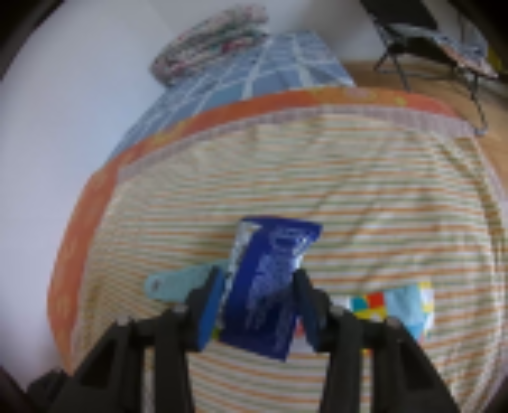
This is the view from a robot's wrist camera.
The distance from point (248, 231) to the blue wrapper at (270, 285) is 0.044 m.
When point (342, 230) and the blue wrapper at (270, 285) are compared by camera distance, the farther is point (342, 230).
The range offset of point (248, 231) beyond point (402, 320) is 0.056 m.
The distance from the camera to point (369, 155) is 0.157 m.
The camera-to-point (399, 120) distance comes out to 0.165 m.
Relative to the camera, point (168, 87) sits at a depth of 1.012 m.
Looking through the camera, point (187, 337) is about 0.064 m away.
